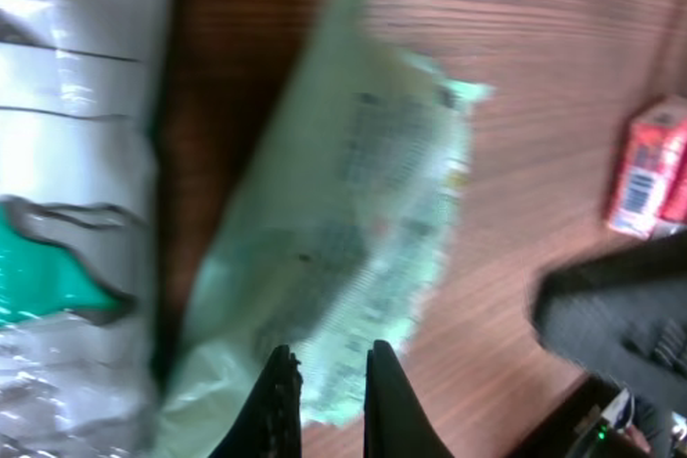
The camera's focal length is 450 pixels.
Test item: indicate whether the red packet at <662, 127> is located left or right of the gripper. Right
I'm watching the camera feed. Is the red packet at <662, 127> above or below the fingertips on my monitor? Above
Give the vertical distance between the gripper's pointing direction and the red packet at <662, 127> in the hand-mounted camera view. 0.5cm up
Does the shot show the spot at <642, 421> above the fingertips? No
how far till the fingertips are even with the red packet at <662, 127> 16.9cm
